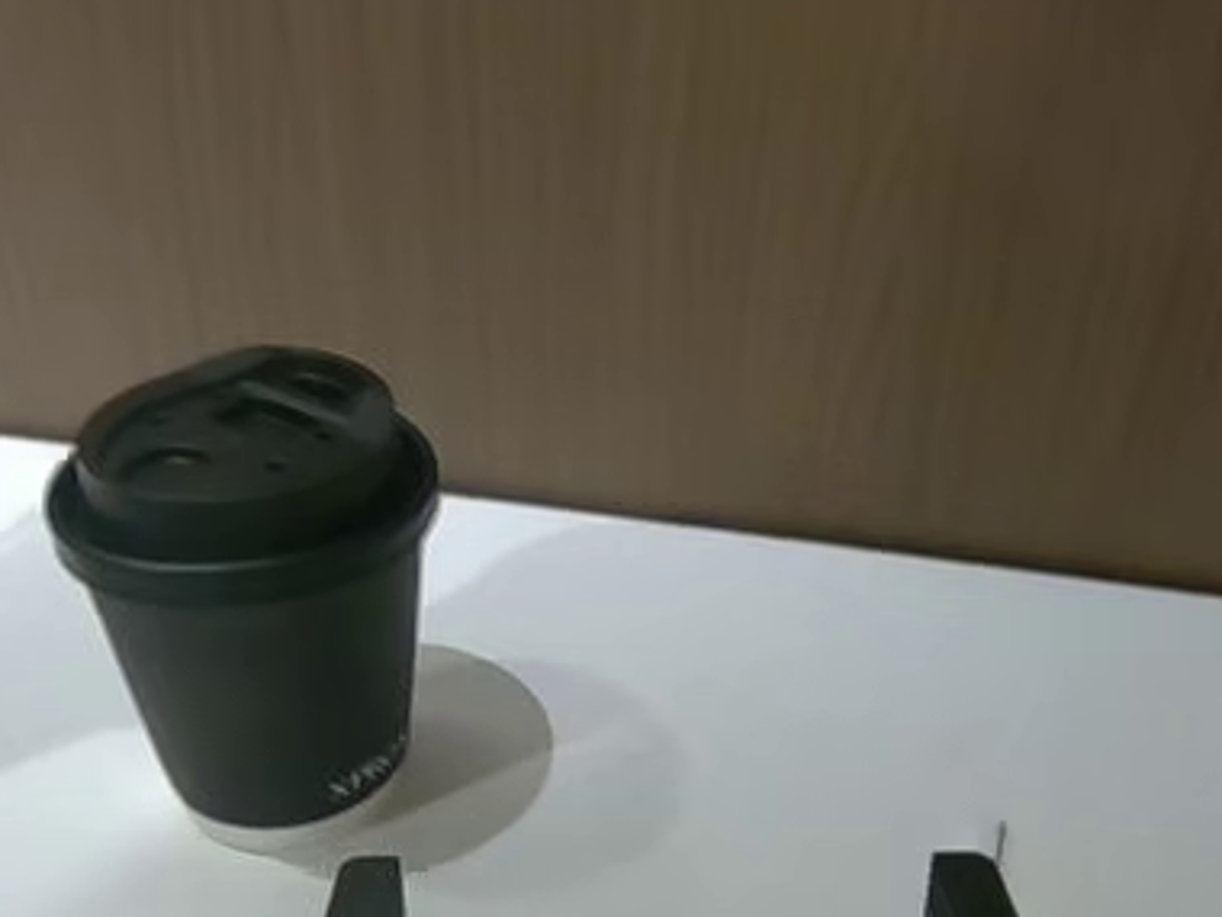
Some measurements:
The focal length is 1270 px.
Prompt: will need to grip the cup, how wide is it
Tell me briefly.
Response: Around 8.0cm, I'd say.

Prompt: Longest side of the cup — how long? Tell me briefly.
Response: Best guess, 11.2cm.

Prompt: Camera-to-cup range? Tell me briefly.
Response: 25.9cm or so.

